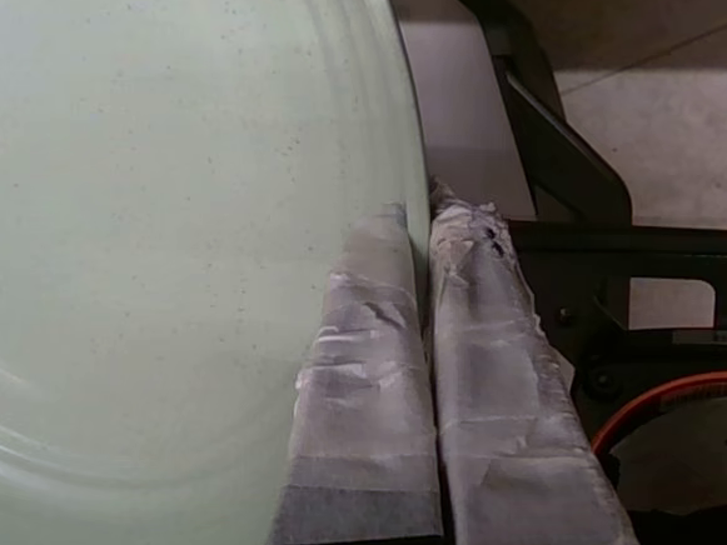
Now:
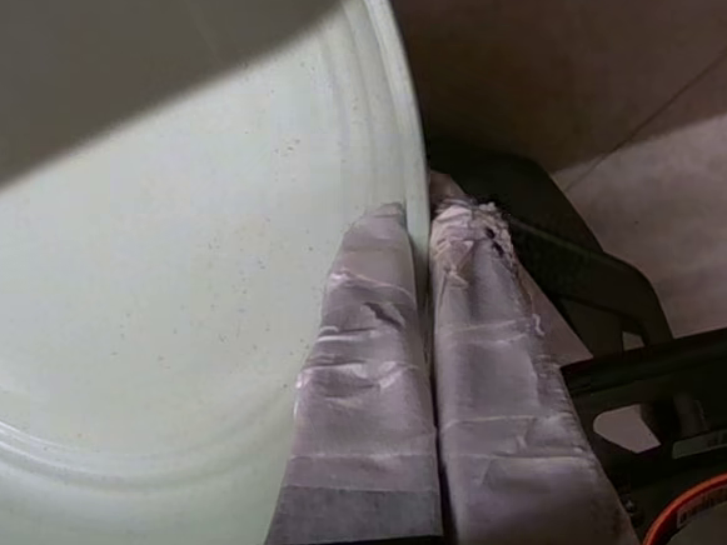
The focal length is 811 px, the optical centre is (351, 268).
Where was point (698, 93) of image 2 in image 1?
out of view
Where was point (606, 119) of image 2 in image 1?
[627, 35]
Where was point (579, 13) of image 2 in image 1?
out of view
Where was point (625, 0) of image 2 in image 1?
out of view
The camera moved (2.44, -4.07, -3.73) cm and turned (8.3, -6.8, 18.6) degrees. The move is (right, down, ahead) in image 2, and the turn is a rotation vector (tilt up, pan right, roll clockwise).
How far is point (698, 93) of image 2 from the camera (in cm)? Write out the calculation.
In image 1: out of view, so can't triangulate
Estimated depth ≈ 63.2 cm
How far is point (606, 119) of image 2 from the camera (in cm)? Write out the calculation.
In image 1: (627, 35)
Lens distortion: small
With the camera's turn undone = (627, 35) rotated by (-8.3, 6.8, -18.6) degrees = (652, 58)
Parallax in y = 58 - 119 = -61 px
Pixels from centre = 58 - 268 = -210 px
Depth = (focal length * move down - pixels from centre * move ahead) / parallax = (811 * (-4.07) - (-210) * (-3.73)) / (-61) = (-3300.77 - 783.3) / (-61) = -4084.07 / (-61) = 67.0 cm
